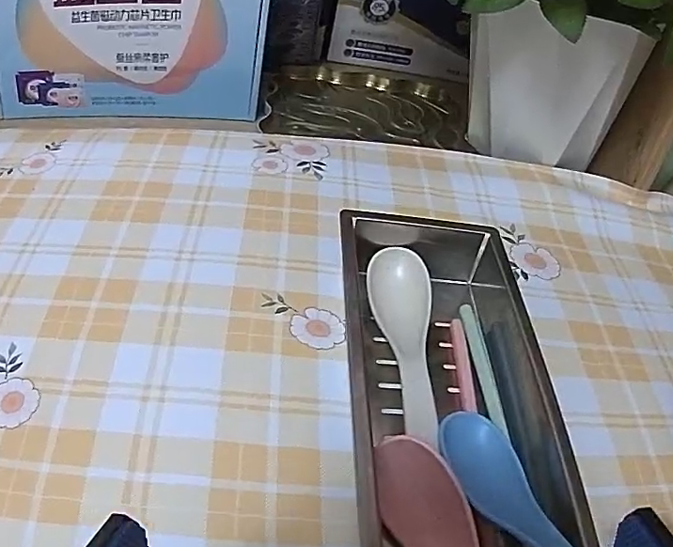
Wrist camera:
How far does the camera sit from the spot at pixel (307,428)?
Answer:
approx. 26.7 centimetres
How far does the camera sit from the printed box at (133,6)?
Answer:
approx. 45.7 centimetres
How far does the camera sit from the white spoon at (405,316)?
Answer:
approx. 31.4 centimetres
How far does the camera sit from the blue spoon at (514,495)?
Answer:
approx. 22.8 centimetres
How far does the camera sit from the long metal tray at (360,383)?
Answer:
approx. 24.1 centimetres
